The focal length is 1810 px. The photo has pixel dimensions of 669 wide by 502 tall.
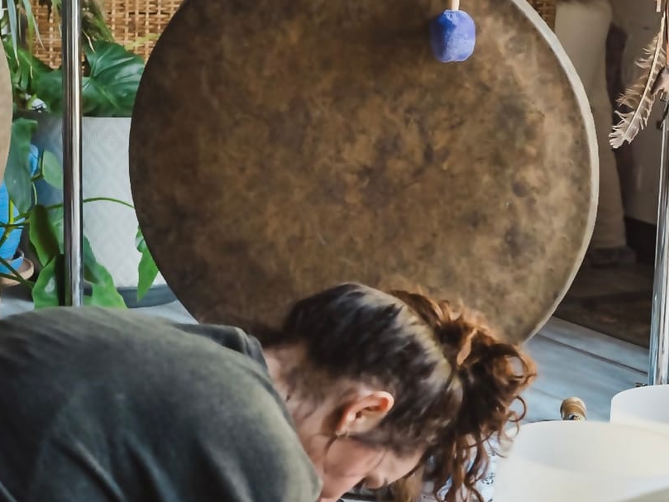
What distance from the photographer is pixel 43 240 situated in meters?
3.78

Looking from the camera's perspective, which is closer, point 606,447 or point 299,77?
point 606,447

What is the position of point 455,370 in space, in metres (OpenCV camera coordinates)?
(0.10, 0.10, 1.49)

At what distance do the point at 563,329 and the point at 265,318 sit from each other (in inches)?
60.4

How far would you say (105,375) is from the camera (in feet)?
4.33

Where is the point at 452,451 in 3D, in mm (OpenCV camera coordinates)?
(100, 170, 1528)

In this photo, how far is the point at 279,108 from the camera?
9.22 feet

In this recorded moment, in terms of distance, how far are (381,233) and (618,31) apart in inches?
84.8

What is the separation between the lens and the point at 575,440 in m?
2.20

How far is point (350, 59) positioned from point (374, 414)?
4.46 feet

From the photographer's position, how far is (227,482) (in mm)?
1300

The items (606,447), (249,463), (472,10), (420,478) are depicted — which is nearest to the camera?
(249,463)

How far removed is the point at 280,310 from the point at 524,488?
0.84 meters

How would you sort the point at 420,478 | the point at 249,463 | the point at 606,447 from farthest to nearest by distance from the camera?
the point at 606,447 > the point at 420,478 > the point at 249,463

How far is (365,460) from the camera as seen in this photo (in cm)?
148

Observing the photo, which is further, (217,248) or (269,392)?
(217,248)

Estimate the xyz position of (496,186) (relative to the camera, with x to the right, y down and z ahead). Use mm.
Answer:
(241, -96, 2700)

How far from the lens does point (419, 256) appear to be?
2.77 m

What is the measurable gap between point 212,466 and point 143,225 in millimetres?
1623

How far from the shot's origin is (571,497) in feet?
6.64

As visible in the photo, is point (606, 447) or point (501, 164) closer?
point (606, 447)

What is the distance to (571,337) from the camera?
4.14m

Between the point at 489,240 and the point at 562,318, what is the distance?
163cm
